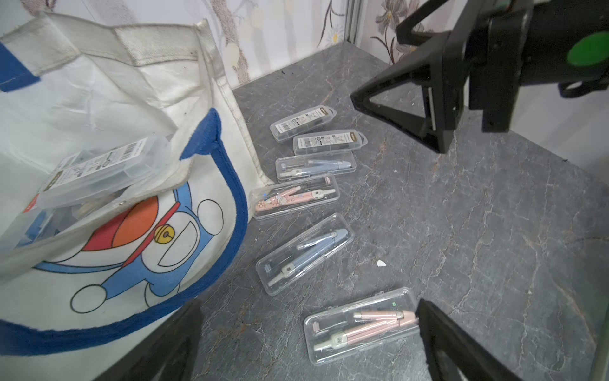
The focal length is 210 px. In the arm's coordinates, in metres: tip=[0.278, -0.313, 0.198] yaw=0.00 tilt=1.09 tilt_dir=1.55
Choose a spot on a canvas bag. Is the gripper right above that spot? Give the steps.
Canvas bag: at (96, 85)
Going straight down, the gripper lands at: (303, 334)
Offset right in the picture ~ -0.214 m
Offset up in the picture ~ 0.189 m
Picture right, in the arm's axes = (cos(yaw), sin(yaw)) = (cos(0.00), sin(0.00)) = (1.000, 0.000)
Picture up, in the arm's axes = (-sin(yaw), cos(yaw)) = (0.000, 1.000)
Move = offset right * picture right + offset up * picture up = -0.214 * (1.000, 0.000) + 0.189 * (0.000, 1.000) = (-0.214, 0.189) m
Goal = tip + move = (0.278, -0.313) + (-0.214, 0.189) = (0.064, -0.124) m
Distance to move = sqrt((-0.214)**2 + 0.189**2) = 0.286 m
Lined up (within 0.02 m)? 0.286 >= 0.02, so no
